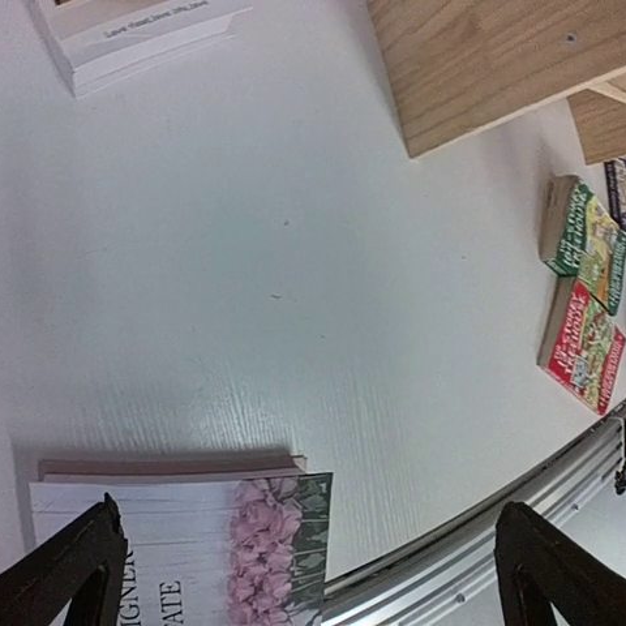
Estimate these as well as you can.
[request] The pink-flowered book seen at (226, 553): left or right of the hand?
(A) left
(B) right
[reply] A
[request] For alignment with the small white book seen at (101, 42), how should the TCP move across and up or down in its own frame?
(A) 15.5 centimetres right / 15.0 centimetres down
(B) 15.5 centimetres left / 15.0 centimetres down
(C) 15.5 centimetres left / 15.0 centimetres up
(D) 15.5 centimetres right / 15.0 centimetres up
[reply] C
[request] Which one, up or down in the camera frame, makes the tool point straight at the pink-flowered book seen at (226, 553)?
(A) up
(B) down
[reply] B
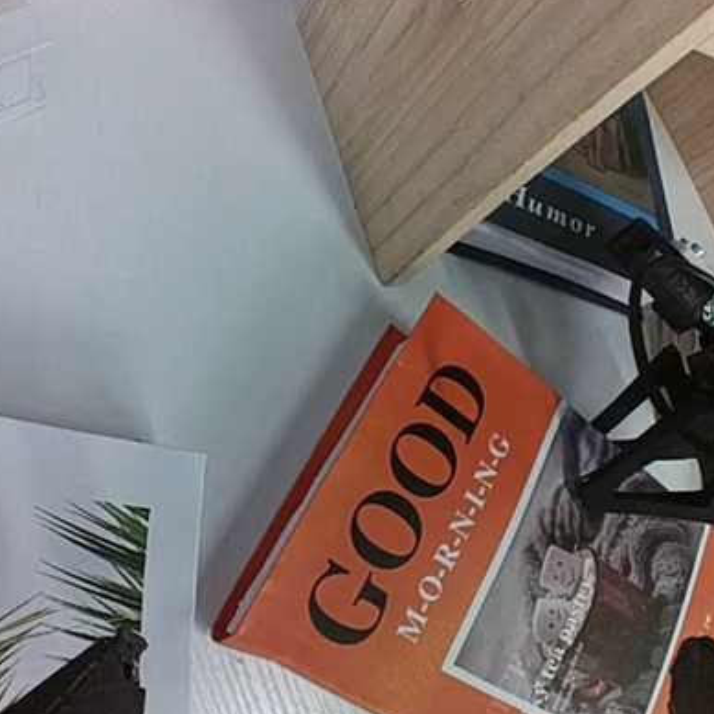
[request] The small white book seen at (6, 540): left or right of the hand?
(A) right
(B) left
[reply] B
